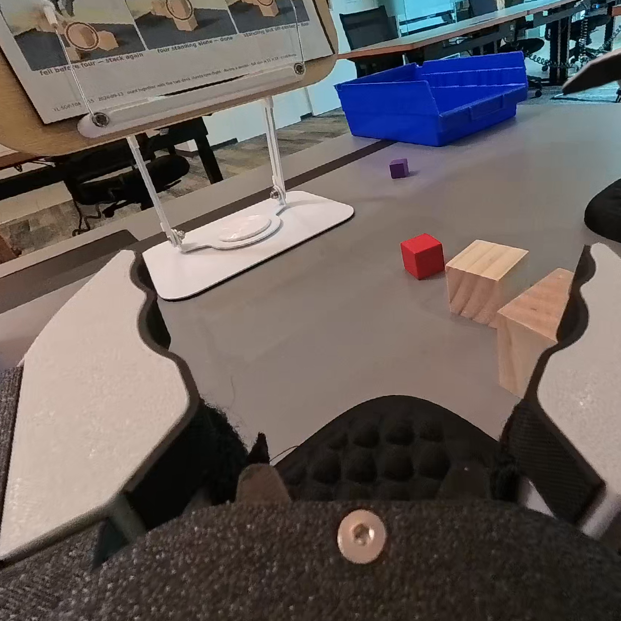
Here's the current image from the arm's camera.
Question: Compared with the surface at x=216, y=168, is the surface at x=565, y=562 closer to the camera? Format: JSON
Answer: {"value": true}

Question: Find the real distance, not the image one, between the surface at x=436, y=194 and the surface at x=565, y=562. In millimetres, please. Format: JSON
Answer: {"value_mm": 445}

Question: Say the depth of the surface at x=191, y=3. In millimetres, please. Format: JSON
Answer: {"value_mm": 348}

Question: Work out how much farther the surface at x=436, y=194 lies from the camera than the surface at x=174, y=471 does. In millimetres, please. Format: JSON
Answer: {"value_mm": 369}

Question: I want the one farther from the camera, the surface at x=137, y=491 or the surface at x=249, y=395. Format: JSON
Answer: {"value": "surface at x=249, y=395"}

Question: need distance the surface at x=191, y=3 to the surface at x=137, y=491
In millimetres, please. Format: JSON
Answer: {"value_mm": 423}

